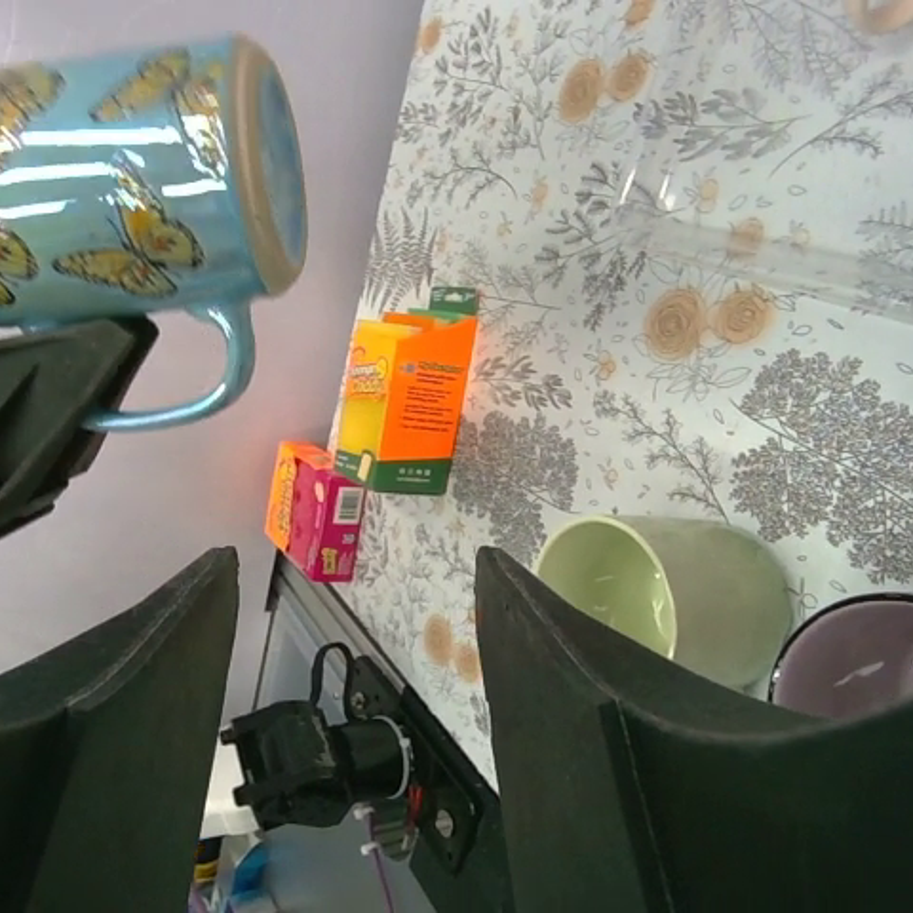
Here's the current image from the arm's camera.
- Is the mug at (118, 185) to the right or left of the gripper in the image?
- left
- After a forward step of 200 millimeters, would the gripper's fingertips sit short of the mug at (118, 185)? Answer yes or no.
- no
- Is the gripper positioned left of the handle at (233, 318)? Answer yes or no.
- no
